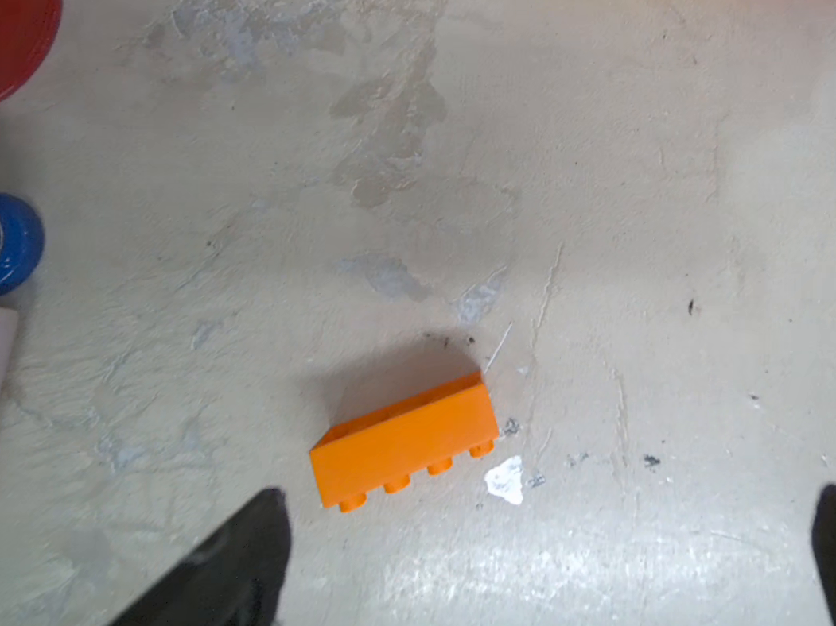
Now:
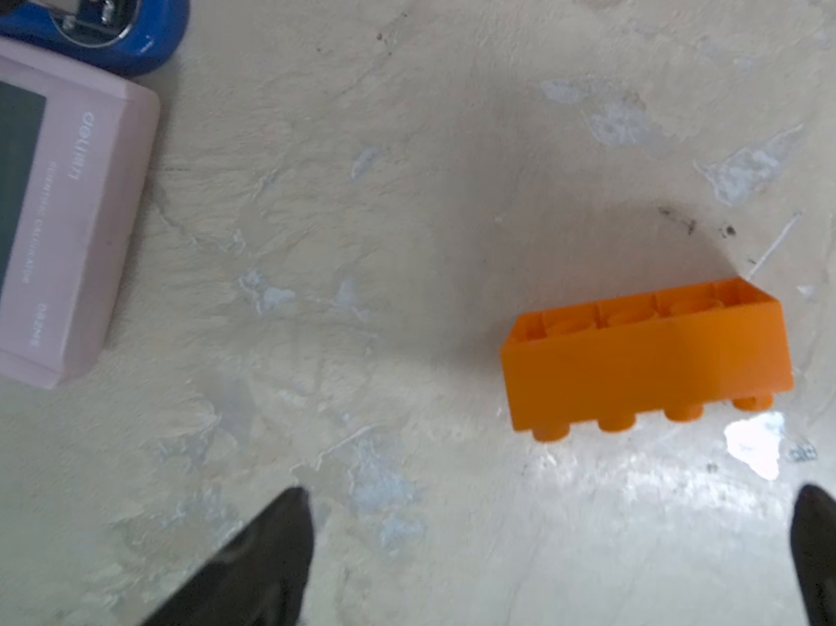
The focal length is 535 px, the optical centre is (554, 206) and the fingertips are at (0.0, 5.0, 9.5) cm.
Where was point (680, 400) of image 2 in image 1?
[436, 458]
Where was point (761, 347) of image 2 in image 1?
[480, 411]
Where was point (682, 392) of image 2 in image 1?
[437, 453]
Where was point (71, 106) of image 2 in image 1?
out of view
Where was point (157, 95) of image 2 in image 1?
[17, 312]
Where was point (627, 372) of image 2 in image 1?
[400, 447]
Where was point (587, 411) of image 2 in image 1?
[375, 480]
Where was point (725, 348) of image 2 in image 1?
[460, 417]
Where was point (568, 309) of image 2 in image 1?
[366, 415]
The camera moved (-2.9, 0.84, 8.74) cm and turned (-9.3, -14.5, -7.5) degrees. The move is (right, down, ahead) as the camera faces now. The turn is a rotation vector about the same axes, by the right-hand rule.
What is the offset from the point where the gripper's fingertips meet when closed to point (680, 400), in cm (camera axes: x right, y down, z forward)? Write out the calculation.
Same point in image 1: (436, 458)
Lens distortion: small
Without the rotation = (436, 458) rotated by (9.3, 14.5, 7.5) degrees = (552, 346)
Shift in x = 552 - 680 = -128 px
Pixels from centre = 552 - 554 = -2 px
Depth = (focal length * move right - pixels from centre * move ahead) / shift = (535 * (-2.9) - (-2) * 8.74) / (-128) = (-1551.5 - (-17.48)) / (-128) = -1534.02 / (-128) = 12.0 cm
Right of the camera ~ 2.8 cm
Down from the camera ~ 4.1 cm
From the fingertips = (right, down, depth) - fingertips = (2.8, 4.1, 12.0) - (0.0, 5.0, 9.5) = (2.8, -0.9, 2.5) cm
Between the fingers? no
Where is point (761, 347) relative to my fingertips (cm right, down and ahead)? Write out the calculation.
Same point in image 1: (480, 411)
Lens distortion: small
Without the rotation = (480, 411) rotated by (9.3, 14.5, 7.5) degrees = (597, 313)
Shift in x = 597 - 761 = -164 px
Pixels from centre = 597 - 554 = 43 px
Depth = (focal length * move right - pixels from centre * move ahead) / shift = (535 * (-2.9) - 43 * 8.74) / (-164) = (-1551.5 - 375.82) / (-164) = -1927.32 / (-164) = 11.8 cm
Right of the camera ~ 4.6 cm
Down from the camera ~ 2.9 cm
From the fingertips = (right, down, depth) - fingertips = (4.6, 2.9, 11.8) - (0.0, 5.0, 9.5) = (4.6, -2.1, 2.3) cm
Between the fingers? no
